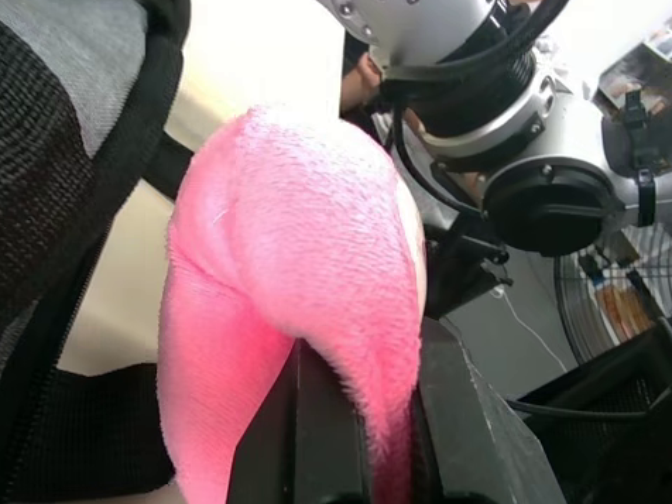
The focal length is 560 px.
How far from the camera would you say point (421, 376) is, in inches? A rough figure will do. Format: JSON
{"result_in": 3}

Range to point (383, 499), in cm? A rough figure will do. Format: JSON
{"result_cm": 6}

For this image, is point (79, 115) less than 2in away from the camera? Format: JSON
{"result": false}

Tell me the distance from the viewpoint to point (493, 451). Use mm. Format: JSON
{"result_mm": 60}

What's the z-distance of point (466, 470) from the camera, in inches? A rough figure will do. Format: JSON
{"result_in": 2}

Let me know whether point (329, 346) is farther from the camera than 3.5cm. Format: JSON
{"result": true}

